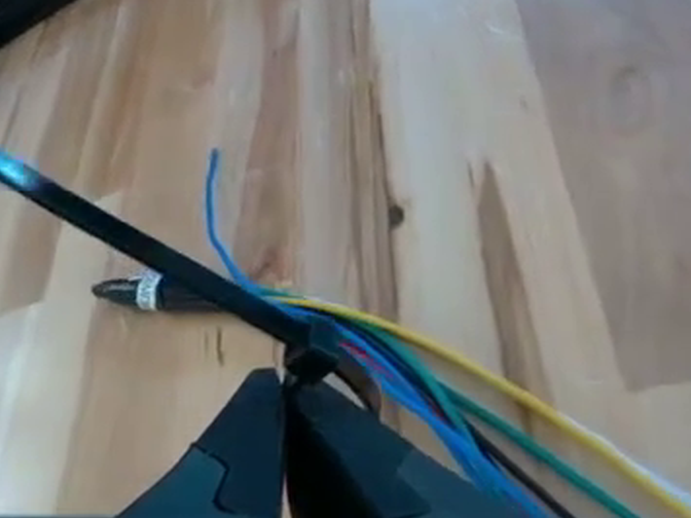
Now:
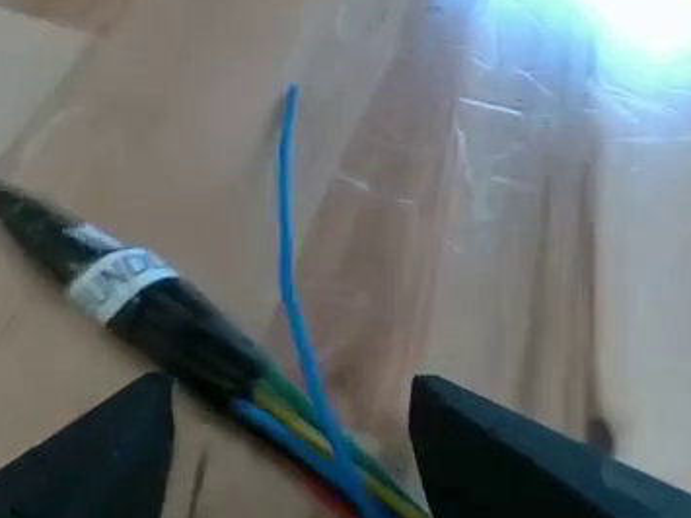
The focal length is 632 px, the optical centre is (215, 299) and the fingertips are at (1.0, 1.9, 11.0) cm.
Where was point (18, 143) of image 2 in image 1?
[107, 261]
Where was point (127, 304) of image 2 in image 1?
[160, 295]
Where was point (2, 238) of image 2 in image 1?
[113, 304]
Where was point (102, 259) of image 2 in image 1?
[139, 285]
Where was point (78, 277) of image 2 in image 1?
[136, 298]
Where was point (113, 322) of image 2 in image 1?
[157, 305]
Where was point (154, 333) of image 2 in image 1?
[175, 298]
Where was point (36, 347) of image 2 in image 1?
[142, 337]
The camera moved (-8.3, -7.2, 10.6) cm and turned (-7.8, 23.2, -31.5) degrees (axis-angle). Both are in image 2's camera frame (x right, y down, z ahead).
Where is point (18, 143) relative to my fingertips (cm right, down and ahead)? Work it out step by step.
Same point in image 1: (107, 261)
Lens distortion: small
Without the rotation = (107, 261) rotated by (7.8, -23.2, 31.5) degrees = (-114, 25)
Parallax in x = -114 − 18 = -132 px
Pixels from centre = -114 − 215 = -329 px
Depth = (focal length × move right − pixels from centre × move ahead) / parallax = (632 × (-8.3) − (-329) × 10.6) / (-132) = (-5245.6 − (-3487.4)) / (-132) = -1758.2 / (-132) = 13.3 cm
Right of the camera = (x − centre x) × depth / focal length = (18 − 215) × 13.3 / 632 = -4.1 cm
Down from the camera = (y − centre y) × depth / focal length = (143 − 299) × 13.3 / 632 = -3.3 cm
From the fingertips = (right, down, depth) − fingertips = (-4.1, -3.3, 13.3) − (1.0, 1.9, 11.0) = (-5.1, -5.2, 2.3) cm
Between the fingers? no
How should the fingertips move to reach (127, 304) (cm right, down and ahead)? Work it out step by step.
Same point in image 1: (160, 295)
Lens distortion: small
Without the rotation = (160, 295) rotated by (7.8, -23.2, 31.5) degrees = (-74, 98)
Parallax in y = 98 − 304 = -206 px
Pixels from centre = 98 − 299 = -201 px
Depth = (focal length × move down − pixels from centre × move ahead) / parallax = (632 × (-7.2) − (-201) × 10.6) / (-206) = (-4550.4 − (-2130.6)) / (-206) = -2419.8 / (-206) = 11.7 cm
Right of the camera = (x − centre x) × depth / focal length = (127 − 215) × 11.7 / 632 = -1.6 cm
Down from the camera = (y − centre y) × depth / focal length = (304 − 299) × 11.7 / 632 = 0.1 cm
From the fingertips = (right, down, depth) − fingertips = (-1.6, 0.1, 11.7) − (1.0, 1.9, 11.0) = (-2.6, -1.8, 0.7) cm
Between the fingers? maybe
